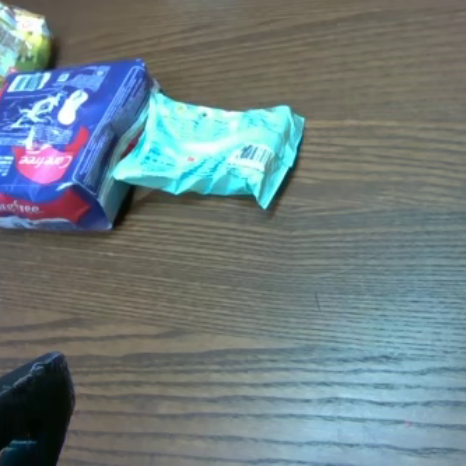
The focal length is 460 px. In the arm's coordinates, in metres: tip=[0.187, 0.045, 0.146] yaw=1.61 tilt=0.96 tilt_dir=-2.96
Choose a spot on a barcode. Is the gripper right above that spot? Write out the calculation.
Barcode: at (30, 81)
Where the gripper would land: (350, 432)
Gap right in the picture ≈ -0.227 m
Gap up in the picture ≈ 0.240 m
Picture right, in the arm's axes = (cos(yaw), sin(yaw)) = (cos(1.61), sin(1.61)) = (-0.039, 0.999)
Picture up, in the arm's axes = (-sin(yaw), cos(yaw)) = (-0.999, -0.039)
Move = gap right × picture right + gap up × picture up = -0.227 × (-0.039, 0.999) + 0.240 × (-0.999, -0.039) = (-0.231, -0.236) m
Goal = tip + move = (0.187, 0.045) + (-0.231, -0.236) = (-0.044, -0.191) m
Distance to move = √((-0.231)² + (-0.236)²) = 0.330 m
Lined up (within 0.02 m)? 0.330 ≥ 0.02, so no
